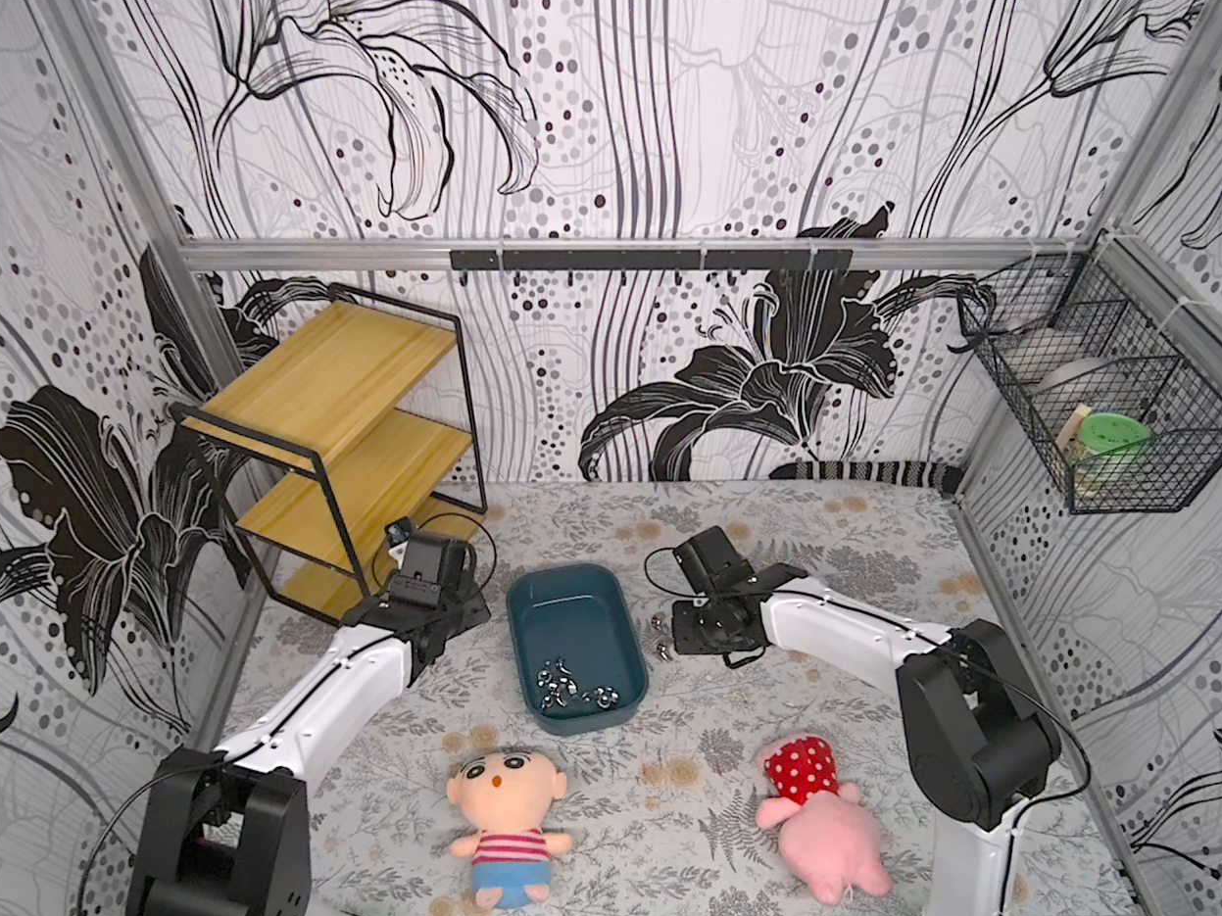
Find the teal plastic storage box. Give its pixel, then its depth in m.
(580, 621), 1.047 m
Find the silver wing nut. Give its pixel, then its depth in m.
(656, 620), 1.045 m
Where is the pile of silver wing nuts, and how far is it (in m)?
(557, 688), 0.979 m
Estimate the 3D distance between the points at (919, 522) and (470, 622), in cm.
78.4
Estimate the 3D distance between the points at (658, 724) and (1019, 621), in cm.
60.9
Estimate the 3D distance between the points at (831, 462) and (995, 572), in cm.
31.6
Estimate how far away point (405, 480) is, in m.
1.011
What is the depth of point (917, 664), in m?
0.539
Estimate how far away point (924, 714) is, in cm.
51.9
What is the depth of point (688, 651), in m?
0.887
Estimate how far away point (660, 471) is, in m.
1.264
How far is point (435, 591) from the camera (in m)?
0.684
